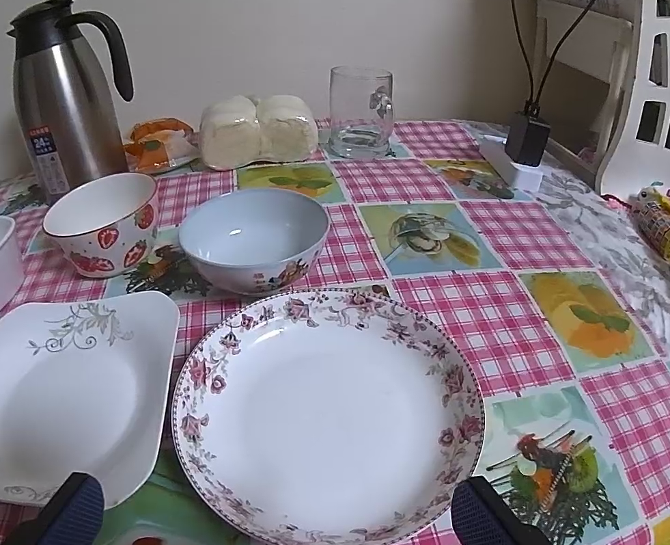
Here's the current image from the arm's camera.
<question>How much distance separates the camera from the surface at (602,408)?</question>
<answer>0.258 m</answer>
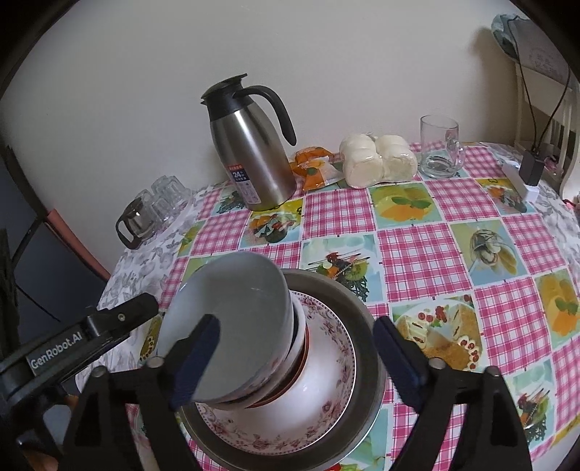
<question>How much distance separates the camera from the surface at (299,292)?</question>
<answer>0.238 m</answer>
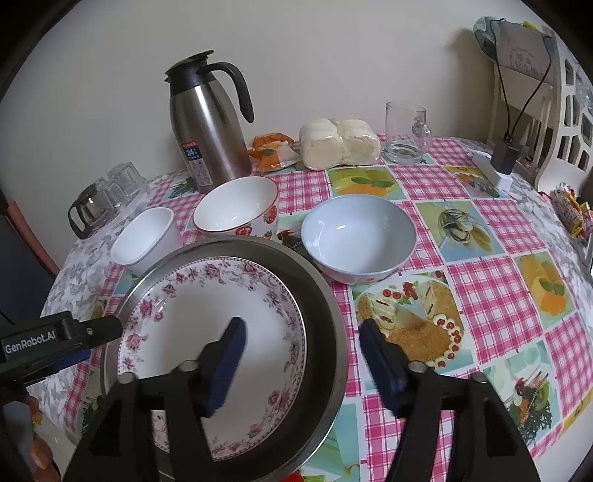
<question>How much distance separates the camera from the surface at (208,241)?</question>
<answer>0.223 m</answer>
